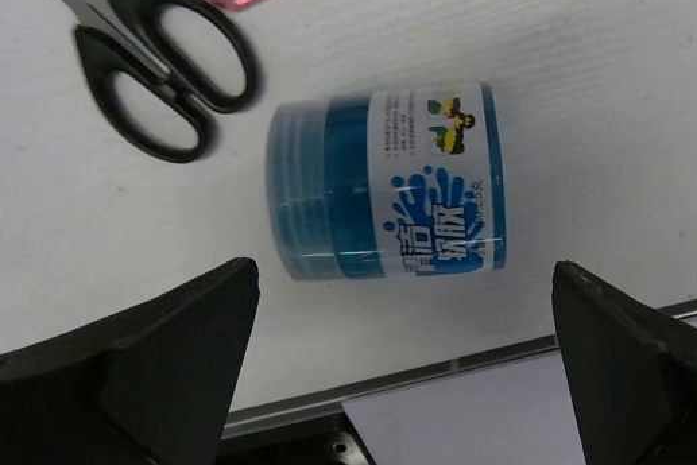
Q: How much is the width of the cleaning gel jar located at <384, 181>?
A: That'd be about 0.070 metres.
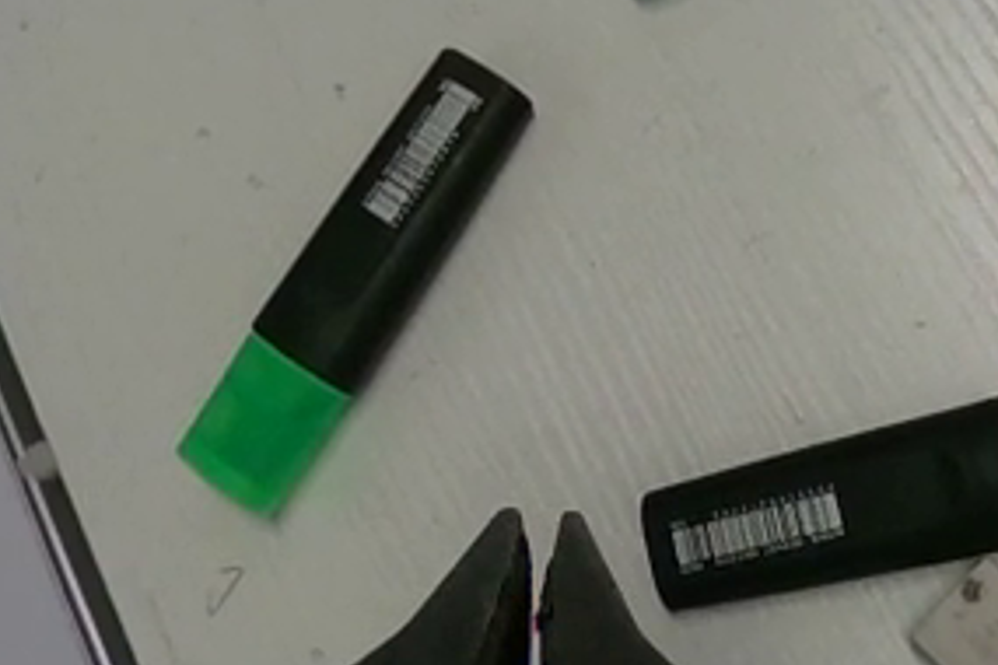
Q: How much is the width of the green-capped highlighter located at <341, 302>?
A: That'd be about 0.026 metres.
